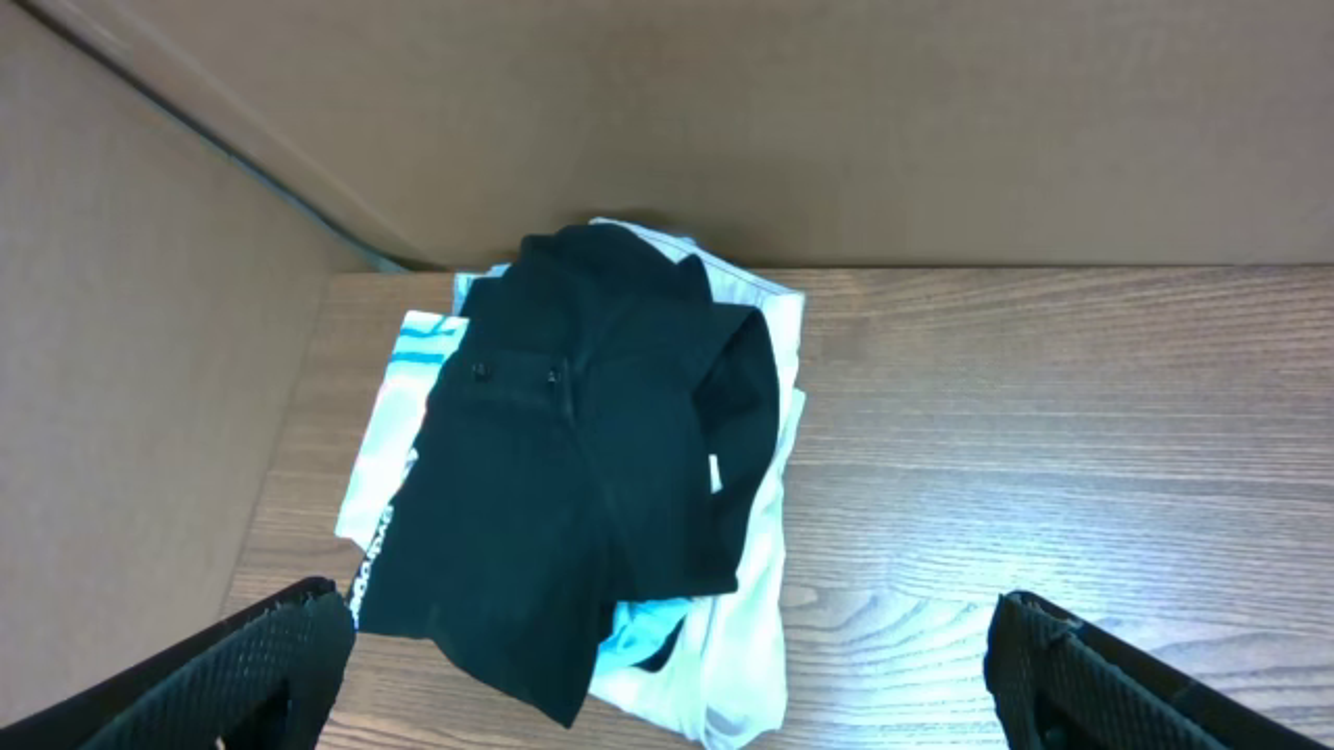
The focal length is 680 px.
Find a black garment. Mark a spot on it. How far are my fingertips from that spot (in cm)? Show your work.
Where the fingertips would meet: at (661, 616), depth ≈ 9.5 cm
Black garment: at (609, 378), depth ≈ 34.3 cm
Ahead = object depth − fingertip depth = 34.3 − 9.5 = 24.8 cm
Right of the fingertips ≈ -2.9 cm
Down from the fingertips ≈ -3.3 cm
Distance = √(ahead² + right² + down²) = √(24.8² + (-2.9)² + (-3.3)²) = 25.2 cm
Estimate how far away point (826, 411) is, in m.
0.51
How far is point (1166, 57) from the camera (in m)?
0.31
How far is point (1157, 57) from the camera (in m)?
0.31
